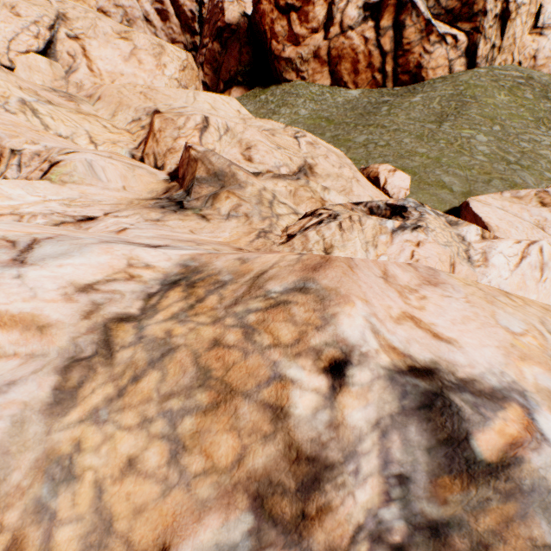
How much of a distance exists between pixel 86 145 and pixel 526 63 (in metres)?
50.7

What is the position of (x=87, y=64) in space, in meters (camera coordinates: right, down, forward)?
(-17.02, -19.15, 25.08)

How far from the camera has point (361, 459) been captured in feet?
6.99

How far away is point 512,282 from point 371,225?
15.0 ft

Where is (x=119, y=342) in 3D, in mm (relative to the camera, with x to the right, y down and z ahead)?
(-1698, 725, 3021)

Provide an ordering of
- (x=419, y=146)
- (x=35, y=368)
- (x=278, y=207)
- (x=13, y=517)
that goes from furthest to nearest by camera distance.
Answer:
(x=419, y=146)
(x=278, y=207)
(x=35, y=368)
(x=13, y=517)

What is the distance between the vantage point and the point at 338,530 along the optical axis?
203 cm

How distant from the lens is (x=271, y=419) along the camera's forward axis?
2.12m

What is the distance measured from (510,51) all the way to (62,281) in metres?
50.7

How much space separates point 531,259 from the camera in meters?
8.11

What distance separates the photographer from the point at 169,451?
83.0 inches

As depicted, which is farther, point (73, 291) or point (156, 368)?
point (73, 291)

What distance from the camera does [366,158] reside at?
20130mm

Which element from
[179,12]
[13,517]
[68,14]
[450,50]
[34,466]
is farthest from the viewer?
[179,12]

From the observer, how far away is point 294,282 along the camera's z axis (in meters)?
3.13

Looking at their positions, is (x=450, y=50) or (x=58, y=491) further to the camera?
(x=450, y=50)

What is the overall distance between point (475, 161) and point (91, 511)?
2391 centimetres

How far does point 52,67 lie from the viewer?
24161 mm

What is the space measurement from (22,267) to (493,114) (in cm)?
3262

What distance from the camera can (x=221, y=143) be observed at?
14.9 meters

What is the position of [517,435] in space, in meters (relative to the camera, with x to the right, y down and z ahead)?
(1.79, 1.18, 2.05)

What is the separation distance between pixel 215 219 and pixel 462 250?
759 centimetres

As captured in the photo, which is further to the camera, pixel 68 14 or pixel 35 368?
pixel 68 14
